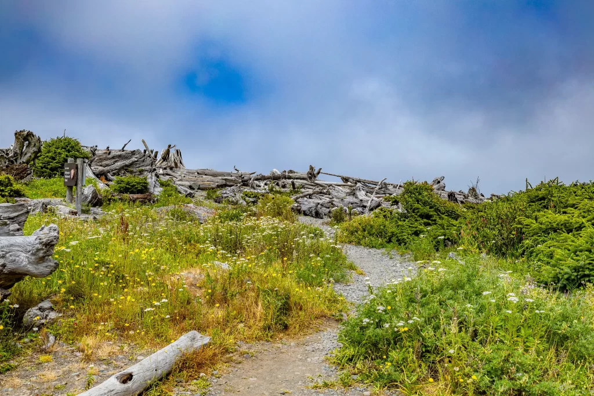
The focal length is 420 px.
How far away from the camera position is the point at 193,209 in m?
18.5

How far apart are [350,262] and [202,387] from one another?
6.92 m

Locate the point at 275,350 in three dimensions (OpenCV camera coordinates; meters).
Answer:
(-0.34, 2.46, 6.74)

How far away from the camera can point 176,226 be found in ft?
44.6

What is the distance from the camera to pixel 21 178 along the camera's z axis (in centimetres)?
2620

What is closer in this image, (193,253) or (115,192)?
(193,253)

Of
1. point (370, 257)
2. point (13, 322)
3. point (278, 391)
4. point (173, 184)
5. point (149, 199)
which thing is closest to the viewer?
point (278, 391)

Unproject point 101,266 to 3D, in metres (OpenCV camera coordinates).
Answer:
(-4.00, 1.40, 8.57)

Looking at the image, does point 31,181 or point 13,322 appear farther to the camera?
point 31,181

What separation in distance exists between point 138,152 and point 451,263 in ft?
87.4

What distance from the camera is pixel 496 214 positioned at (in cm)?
1317

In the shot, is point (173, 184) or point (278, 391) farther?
point (173, 184)

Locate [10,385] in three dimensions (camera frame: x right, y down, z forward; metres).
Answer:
(-3.75, 2.45, 5.47)

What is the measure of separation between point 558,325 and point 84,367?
6.55 meters

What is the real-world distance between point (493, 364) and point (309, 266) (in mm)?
5378

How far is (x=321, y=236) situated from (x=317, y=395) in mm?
9268

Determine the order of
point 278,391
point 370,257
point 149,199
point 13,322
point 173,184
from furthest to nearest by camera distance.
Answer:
1. point 173,184
2. point 149,199
3. point 370,257
4. point 13,322
5. point 278,391

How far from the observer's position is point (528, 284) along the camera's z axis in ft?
26.5

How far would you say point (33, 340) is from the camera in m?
6.42

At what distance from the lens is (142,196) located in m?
22.3

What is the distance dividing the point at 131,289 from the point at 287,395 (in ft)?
13.1

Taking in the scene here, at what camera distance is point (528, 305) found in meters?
6.32

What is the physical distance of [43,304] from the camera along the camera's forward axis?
695cm
